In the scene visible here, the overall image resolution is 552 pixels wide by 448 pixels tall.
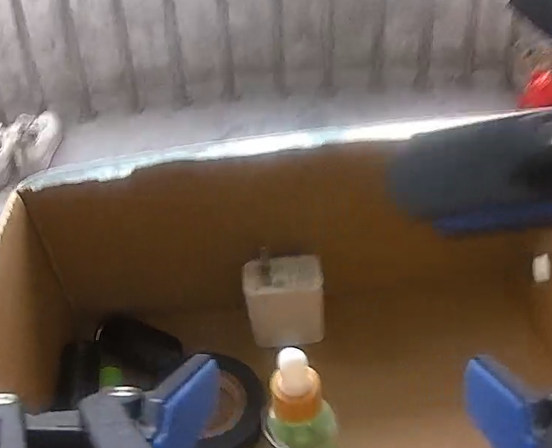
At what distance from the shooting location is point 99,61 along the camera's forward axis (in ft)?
5.314

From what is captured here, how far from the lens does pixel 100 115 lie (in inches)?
66.13

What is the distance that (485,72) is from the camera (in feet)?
5.784

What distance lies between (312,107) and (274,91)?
0.525 feet

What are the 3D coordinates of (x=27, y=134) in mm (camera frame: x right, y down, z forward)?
(-710, -249, 1453)

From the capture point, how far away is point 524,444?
0.088 metres

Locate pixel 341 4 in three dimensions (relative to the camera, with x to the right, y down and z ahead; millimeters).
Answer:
(190, -670, 1602)

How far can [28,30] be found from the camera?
1.522 meters

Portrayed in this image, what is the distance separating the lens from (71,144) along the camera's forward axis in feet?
5.113

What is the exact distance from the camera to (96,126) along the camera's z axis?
1.626 meters

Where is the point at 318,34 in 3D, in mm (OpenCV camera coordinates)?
(122, -585, 1651)

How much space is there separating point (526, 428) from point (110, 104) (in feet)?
5.807

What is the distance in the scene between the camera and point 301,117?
1597 mm

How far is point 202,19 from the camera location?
1.585 meters
